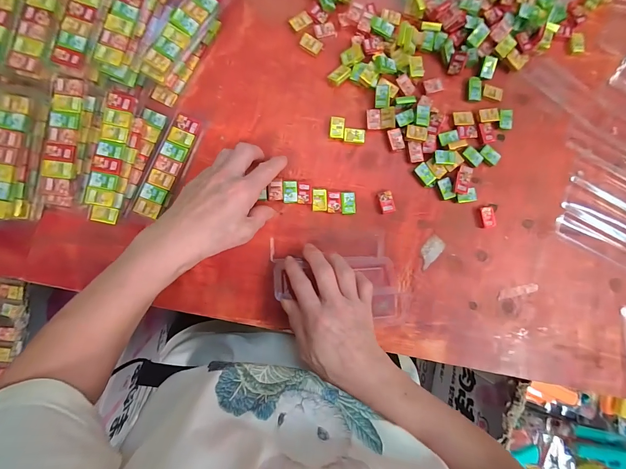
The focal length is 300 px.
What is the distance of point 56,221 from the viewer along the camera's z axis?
329 millimetres

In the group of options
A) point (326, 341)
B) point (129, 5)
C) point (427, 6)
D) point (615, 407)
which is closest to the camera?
point (326, 341)

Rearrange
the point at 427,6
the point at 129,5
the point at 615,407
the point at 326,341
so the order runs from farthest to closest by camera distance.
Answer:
1. the point at 615,407
2. the point at 427,6
3. the point at 129,5
4. the point at 326,341

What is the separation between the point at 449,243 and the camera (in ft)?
1.231

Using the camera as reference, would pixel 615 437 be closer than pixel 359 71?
No

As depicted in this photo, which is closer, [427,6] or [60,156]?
[60,156]

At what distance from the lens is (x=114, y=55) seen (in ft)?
1.030

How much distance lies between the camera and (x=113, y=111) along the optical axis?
0.319 m

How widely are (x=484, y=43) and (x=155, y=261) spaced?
0.468 metres

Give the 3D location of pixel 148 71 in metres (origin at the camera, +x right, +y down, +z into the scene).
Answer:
(-0.179, -0.178, 0.329)

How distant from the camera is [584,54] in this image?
1.347 feet

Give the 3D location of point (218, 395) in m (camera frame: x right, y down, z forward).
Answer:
(-0.079, 0.134, 0.252)

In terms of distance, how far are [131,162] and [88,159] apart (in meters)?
0.041

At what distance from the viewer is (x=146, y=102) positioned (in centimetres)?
34.1

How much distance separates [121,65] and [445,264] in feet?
1.411

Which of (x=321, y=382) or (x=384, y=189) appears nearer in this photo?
(x=321, y=382)

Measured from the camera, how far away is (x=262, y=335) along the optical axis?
365 millimetres

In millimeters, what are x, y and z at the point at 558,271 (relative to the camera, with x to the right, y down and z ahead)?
(316, 48, 388)

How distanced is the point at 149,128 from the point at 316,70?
20.9 cm

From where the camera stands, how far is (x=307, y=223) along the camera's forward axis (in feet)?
1.175

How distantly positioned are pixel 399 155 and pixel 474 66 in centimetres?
15.7

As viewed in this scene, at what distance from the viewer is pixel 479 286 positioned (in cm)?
37.5

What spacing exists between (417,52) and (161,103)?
1.045 feet
